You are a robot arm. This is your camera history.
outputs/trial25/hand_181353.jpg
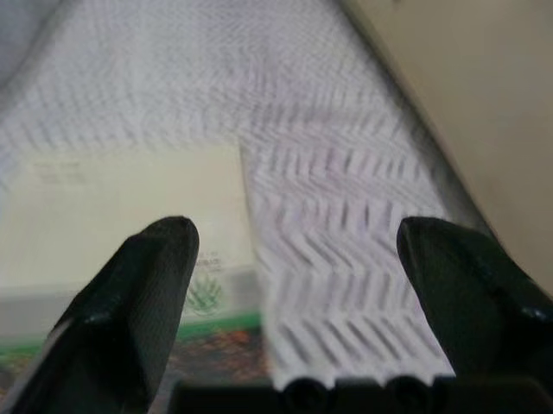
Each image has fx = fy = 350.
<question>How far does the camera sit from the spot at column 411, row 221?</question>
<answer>3.9 inches</answer>
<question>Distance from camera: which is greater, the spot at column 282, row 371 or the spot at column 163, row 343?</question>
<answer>the spot at column 282, row 371</answer>
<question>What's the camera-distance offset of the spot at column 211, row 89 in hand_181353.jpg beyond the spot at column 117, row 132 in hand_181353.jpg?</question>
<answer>2.1 inches</answer>
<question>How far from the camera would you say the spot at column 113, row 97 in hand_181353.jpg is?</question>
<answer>13.9 inches</answer>
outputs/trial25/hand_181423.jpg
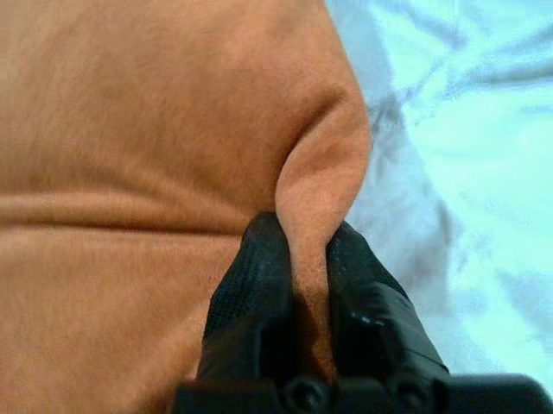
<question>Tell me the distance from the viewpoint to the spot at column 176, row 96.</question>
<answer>3.7 inches</answer>
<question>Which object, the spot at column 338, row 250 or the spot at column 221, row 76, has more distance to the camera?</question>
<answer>the spot at column 221, row 76</answer>
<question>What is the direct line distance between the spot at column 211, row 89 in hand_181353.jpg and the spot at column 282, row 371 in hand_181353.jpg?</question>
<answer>11.3 inches</answer>
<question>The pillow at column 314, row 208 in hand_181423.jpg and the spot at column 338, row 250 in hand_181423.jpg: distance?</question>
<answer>0.4 inches</answer>
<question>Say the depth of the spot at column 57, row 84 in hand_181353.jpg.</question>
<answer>14.3 inches</answer>
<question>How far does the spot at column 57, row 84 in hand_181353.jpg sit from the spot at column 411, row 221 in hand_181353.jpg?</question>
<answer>15.6 inches</answer>
